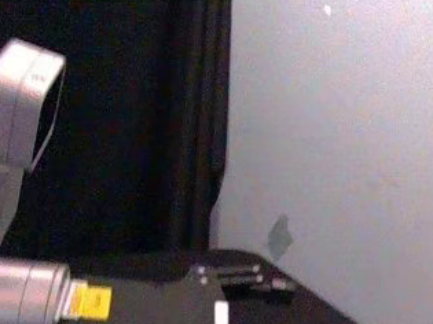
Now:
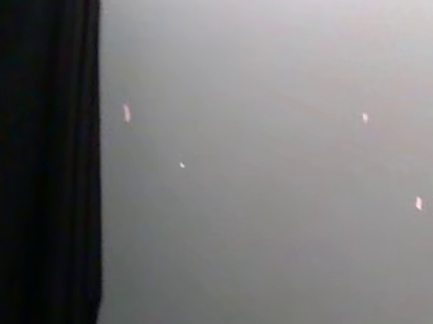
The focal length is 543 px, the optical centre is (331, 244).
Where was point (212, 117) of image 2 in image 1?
out of view
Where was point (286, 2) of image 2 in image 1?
out of view
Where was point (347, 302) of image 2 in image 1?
out of view
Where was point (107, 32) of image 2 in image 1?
out of view
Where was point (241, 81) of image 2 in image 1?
out of view
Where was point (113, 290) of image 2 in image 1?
[239, 160]
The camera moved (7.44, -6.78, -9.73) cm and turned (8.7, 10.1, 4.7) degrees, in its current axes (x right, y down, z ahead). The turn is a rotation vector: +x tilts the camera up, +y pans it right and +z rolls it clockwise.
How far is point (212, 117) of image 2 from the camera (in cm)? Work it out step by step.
In image 1: out of view, so can't triangulate
Depth by eye ≈ 75.3 cm
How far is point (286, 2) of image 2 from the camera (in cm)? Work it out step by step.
In image 1: out of view, so can't triangulate
Depth by eye ≈ 64.8 cm
